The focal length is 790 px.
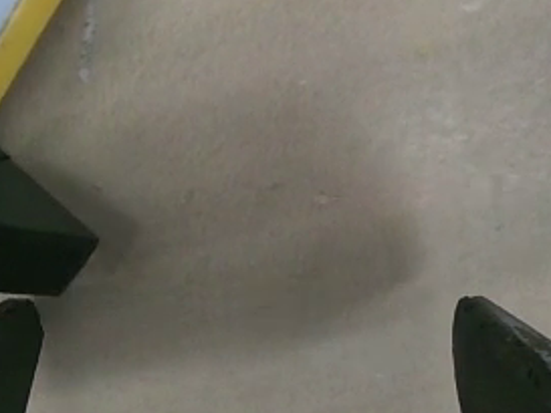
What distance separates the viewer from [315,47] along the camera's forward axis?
145 millimetres

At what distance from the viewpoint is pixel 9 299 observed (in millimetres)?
150

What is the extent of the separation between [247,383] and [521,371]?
0.245 feet

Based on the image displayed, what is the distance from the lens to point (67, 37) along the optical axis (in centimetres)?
13.8

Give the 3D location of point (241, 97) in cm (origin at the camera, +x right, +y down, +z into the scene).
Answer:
(-0.6, -2.0, 14.6)

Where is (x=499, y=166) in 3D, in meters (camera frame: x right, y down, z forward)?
(0.046, -0.008, 0.159)

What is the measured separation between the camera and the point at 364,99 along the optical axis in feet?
0.491

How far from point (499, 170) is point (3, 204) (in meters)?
0.096

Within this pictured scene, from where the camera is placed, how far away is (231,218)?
0.507ft

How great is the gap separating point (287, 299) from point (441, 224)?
0.115 feet

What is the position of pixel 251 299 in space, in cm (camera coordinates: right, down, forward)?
(-0.5, 1.9, 16.2)

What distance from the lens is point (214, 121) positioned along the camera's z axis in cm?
14.7

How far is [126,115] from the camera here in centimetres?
14.4

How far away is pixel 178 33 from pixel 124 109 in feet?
0.057

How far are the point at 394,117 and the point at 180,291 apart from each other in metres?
0.055

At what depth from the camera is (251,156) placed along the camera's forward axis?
15.1 cm

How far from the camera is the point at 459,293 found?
0.168 meters

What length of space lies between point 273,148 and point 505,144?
1.86 inches
